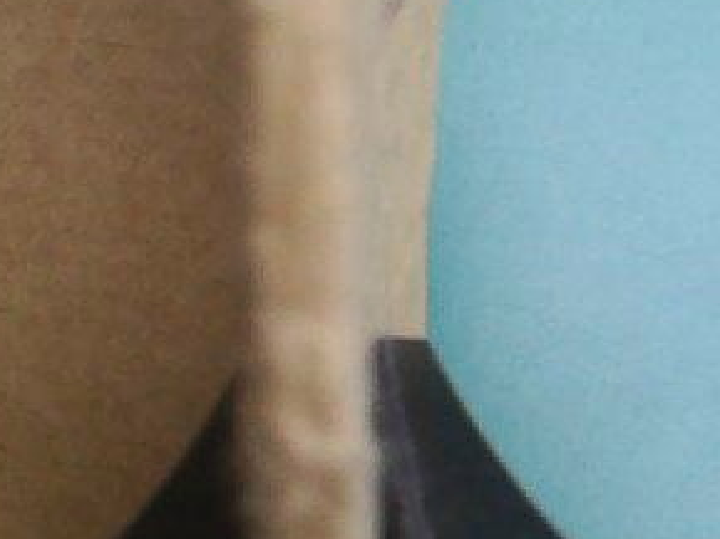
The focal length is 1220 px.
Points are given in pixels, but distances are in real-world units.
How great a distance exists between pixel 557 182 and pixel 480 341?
0.152 feet

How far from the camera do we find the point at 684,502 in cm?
31.2

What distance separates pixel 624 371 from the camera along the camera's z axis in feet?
1.041

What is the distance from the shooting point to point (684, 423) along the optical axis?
0.314 m

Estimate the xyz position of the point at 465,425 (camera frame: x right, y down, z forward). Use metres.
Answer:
(0.009, 0.013, 0.104)

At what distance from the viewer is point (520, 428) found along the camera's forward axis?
1.044 feet

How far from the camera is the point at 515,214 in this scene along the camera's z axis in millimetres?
324

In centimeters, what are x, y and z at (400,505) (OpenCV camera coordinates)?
(0.3, 1.7, 9.2)

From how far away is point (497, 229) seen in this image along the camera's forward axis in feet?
1.065

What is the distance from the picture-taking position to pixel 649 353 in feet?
1.040

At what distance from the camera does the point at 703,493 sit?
0.312 m

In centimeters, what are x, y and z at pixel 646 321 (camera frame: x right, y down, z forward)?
(7.2, 1.3, 31.8)

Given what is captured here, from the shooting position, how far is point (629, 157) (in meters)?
0.323
